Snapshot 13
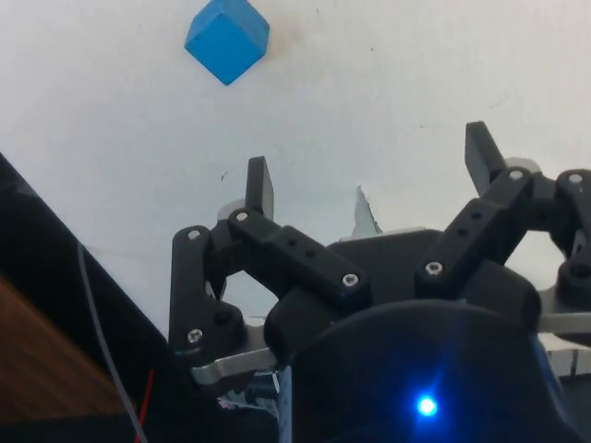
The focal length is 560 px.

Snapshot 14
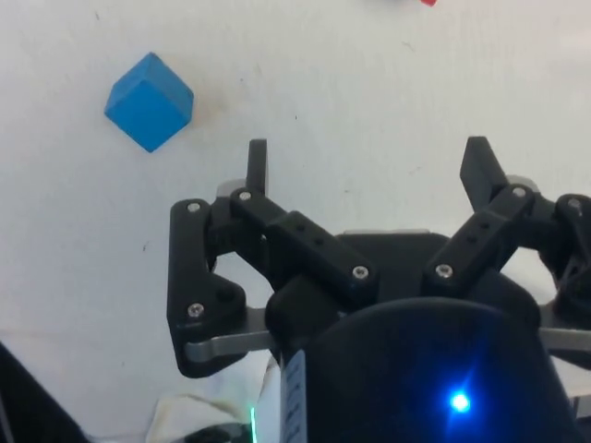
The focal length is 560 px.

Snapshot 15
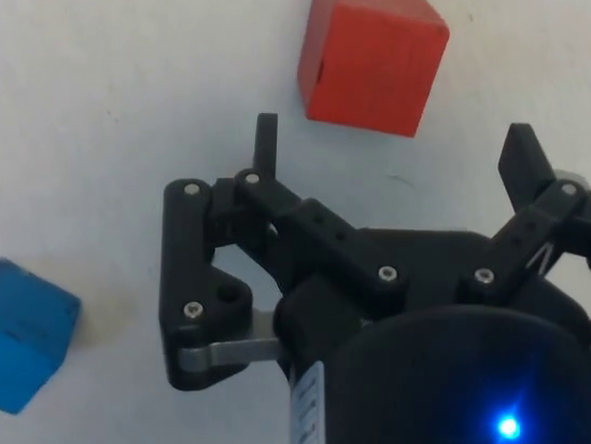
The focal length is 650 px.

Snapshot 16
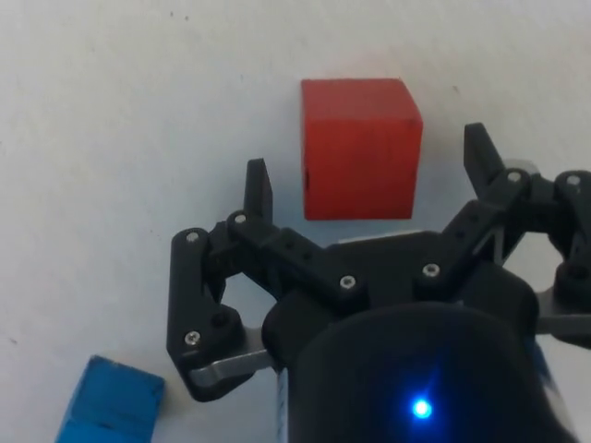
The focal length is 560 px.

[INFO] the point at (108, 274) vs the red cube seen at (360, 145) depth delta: 9.5 centimeters
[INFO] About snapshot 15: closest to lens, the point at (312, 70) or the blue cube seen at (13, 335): the point at (312, 70)
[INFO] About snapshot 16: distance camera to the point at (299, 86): 27.2 centimeters
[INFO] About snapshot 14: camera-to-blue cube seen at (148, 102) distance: 45.0 centimeters
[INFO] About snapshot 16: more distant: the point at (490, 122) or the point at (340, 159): the point at (490, 122)
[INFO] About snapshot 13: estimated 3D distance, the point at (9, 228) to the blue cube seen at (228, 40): 85.9 centimeters
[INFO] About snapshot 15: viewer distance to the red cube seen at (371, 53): 26.1 centimeters
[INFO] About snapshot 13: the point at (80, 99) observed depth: 57.4 centimeters
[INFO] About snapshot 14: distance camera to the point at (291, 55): 48.6 centimeters
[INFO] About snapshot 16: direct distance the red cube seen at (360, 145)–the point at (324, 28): 6.3 centimeters
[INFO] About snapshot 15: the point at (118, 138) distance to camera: 32.7 centimeters
